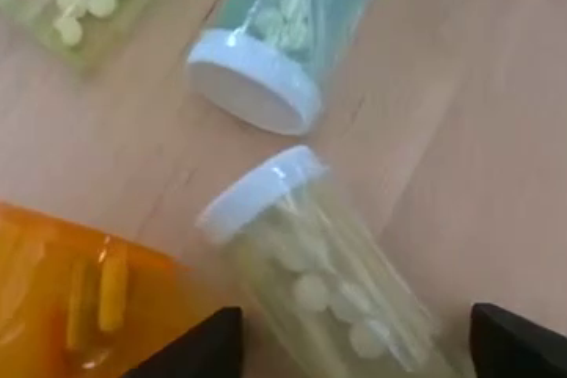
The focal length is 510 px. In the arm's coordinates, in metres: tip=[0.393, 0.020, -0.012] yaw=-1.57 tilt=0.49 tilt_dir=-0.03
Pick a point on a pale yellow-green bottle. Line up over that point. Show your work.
Pale yellow-green bottle: pixel (338, 312)
Where the gripper would land: (361, 337)
Offset right in the image ≈ -0.006 m
Offset up in the image ≈ 0.005 m
Image right, in the arm's axes = (cos(yaw), sin(yaw)) = (cos(-1.57), sin(-1.57)) = (0.001, -1.000)
Image up, in the arm's axes = (-sin(yaw), cos(yaw)) = (1.000, 0.001)
Move = offset right × image right + offset up × image up = -0.006 × (0.001, -1.000) + 0.005 × (1.000, 0.001) = (0.005, 0.006) m
Goal = tip + move = (0.393, 0.020) + (0.005, 0.006) = (0.398, 0.026) m
Length of the move = √(0.005² + 0.006²) = 0.008 m
Lined up before moving (within 0.02 m)? 0.008 < 0.02, so yes
